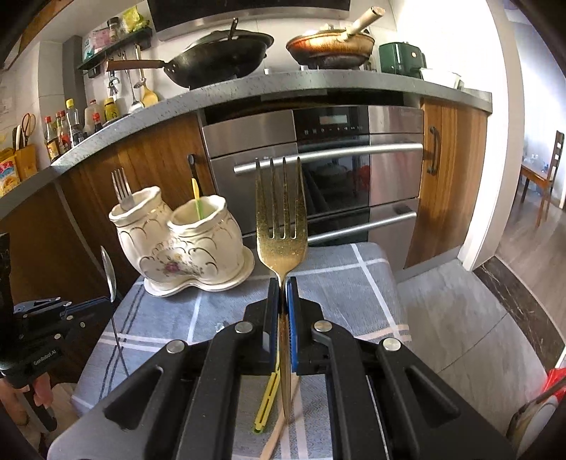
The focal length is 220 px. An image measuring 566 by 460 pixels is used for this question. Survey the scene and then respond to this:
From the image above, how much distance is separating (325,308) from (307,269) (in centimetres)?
7.5

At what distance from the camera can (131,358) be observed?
208 mm

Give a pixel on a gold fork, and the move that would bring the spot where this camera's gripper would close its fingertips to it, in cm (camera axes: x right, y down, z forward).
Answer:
(282, 252), offset (0.0, -2.6, -1.7)

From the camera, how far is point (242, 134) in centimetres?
43.9

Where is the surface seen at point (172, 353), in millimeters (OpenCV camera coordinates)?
(-38, 43, 62)

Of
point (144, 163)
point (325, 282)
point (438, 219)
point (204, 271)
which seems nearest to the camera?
point (204, 271)

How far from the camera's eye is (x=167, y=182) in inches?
18.02

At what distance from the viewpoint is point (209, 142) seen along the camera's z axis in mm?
434

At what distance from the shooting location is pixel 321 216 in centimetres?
58.7

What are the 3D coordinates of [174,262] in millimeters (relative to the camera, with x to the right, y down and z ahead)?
(-139, 40, 260)

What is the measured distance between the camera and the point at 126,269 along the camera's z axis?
0.56 meters

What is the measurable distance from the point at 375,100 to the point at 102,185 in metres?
0.78

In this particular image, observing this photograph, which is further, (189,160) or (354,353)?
(189,160)

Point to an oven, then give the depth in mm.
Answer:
(328, 184), 541 mm

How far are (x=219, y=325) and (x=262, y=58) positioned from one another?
2.541ft

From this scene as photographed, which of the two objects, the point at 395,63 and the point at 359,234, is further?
the point at 395,63

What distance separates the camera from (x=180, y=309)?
0.28 metres

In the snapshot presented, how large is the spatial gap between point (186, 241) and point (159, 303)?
139 mm

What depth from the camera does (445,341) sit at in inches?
22.29
